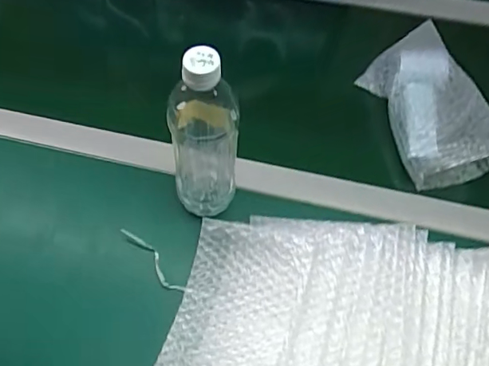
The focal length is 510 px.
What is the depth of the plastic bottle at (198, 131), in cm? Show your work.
Edge pixels: (202, 44), (202, 217)
Actual span ≈ 16.9 cm
Span in pixels = 217 - 44 = 173 px
Distance = focal length * actual span / span in pixels = 510 * 16.9 / 173 = 49.8 cm
